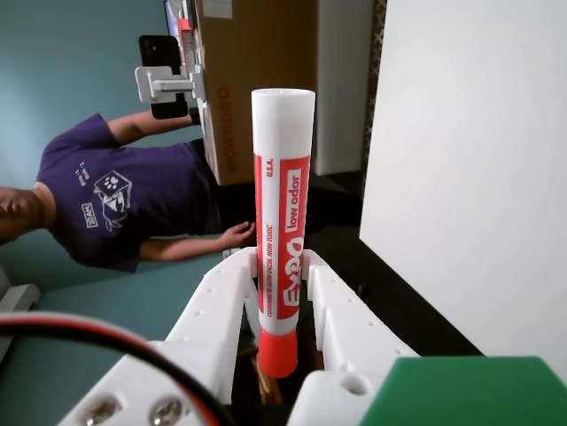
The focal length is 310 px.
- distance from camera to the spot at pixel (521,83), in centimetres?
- Close to 26 centimetres.
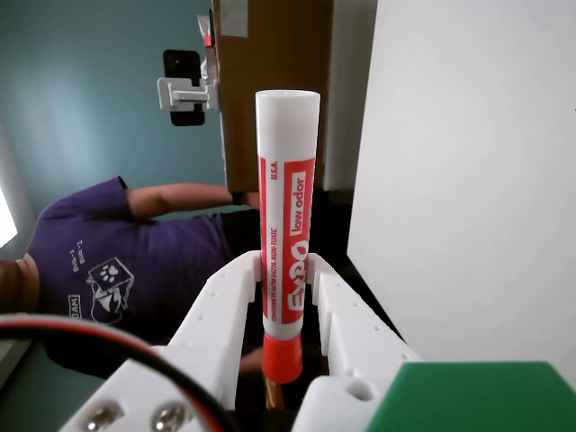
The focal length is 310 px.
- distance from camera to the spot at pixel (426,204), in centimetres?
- Close to 34 centimetres.
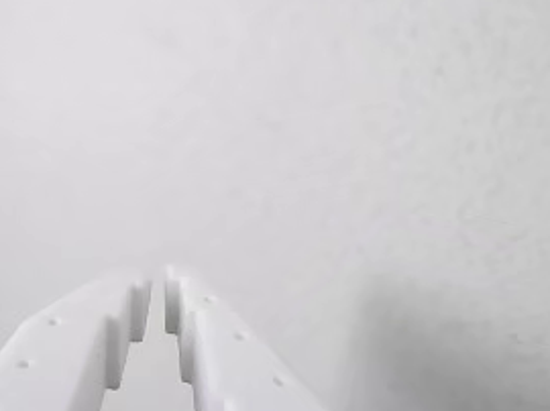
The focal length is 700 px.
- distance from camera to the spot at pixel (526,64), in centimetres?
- Close to 12 centimetres.
